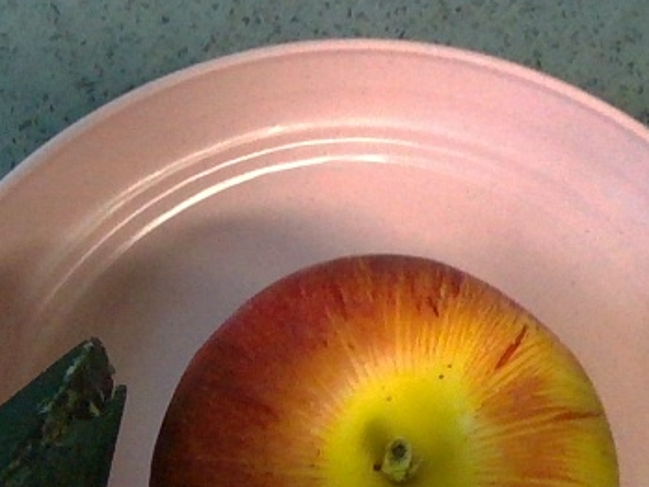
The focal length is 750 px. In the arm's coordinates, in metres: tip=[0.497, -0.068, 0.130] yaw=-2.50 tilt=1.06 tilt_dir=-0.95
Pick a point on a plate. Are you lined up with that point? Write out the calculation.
Plate: pixel (307, 155)
Where the gripper would land if it went straight down: (408, 348)
Gap right in the image: about -0.015 m
Gap up in the image: about 0.067 m
Image right, in the arm's axes = (cos(yaw), sin(yaw)) = (cos(-2.50), sin(-2.50)) = (-0.801, -0.598)
Image up, in the arm's axes = (-sin(yaw), cos(yaw)) = (0.598, -0.801)
Move = gap right * image right + gap up * image up = -0.015 * (-0.801, -0.598) + 0.067 * (0.598, -0.801) = (0.052, -0.045) m
Target = tip + move = (0.497, -0.068) + (0.052, -0.045) = (0.549, -0.113) m
Distance to move = sqrt(0.052^2 + (-0.045)^2) = 0.069 m
Lined up (within 0.02 m)? 0.069 >= 0.02, so no
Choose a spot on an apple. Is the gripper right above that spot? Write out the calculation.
Apple: pixel (384, 452)
Where the gripper would land if it went straight down: (408, 348)
Gap right in the image: about -0.004 m
Gap up in the image: about -0.013 m
Image right, in the arm's axes = (cos(yaw), sin(yaw)) = (cos(-2.50), sin(-2.50)) = (-0.801, -0.598)
Image up, in the arm's axes = (-sin(yaw), cos(yaw)) = (0.598, -0.801)
Move = gap right * image right + gap up * image up = -0.004 * (-0.801, -0.598) + (-0.013) * (0.598, -0.801) = (-0.005, 0.013) m
Target = tip + move = (0.497, -0.068) + (-0.005, 0.013) = (0.492, -0.055) m
Distance to move = sqrt((-0.005)^2 + 0.013^2) = 0.014 m
Lined up (within 0.02 m)? 0.014 < 0.02, so yes
